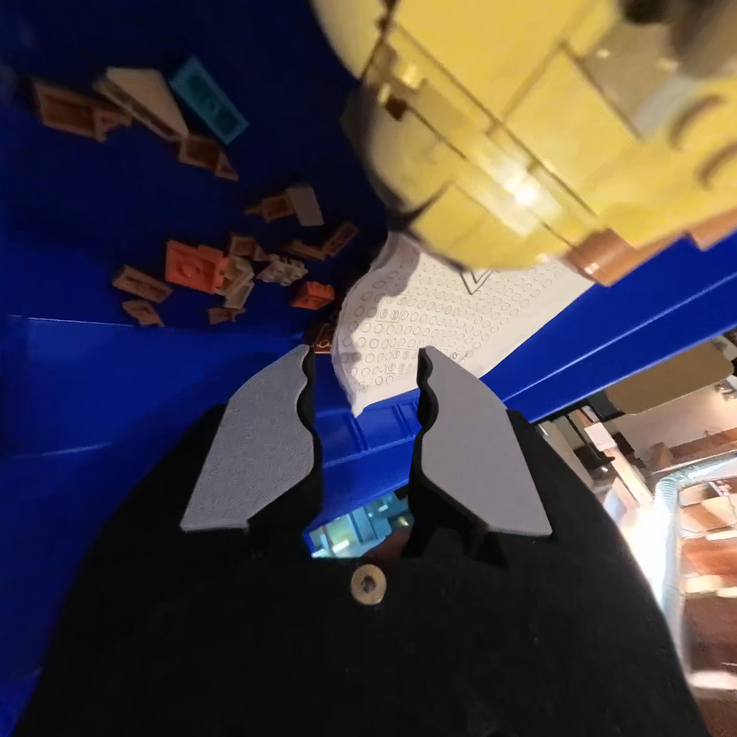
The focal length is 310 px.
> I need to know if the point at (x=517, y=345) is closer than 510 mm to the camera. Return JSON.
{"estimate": true}
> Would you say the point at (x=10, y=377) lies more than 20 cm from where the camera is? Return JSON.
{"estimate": false}
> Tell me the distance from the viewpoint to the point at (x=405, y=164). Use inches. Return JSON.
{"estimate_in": 1.8}
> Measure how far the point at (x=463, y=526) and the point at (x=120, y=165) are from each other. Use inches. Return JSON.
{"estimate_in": 4.8}
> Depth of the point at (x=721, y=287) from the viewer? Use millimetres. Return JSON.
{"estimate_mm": 176}
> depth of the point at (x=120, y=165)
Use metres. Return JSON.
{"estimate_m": 0.081}
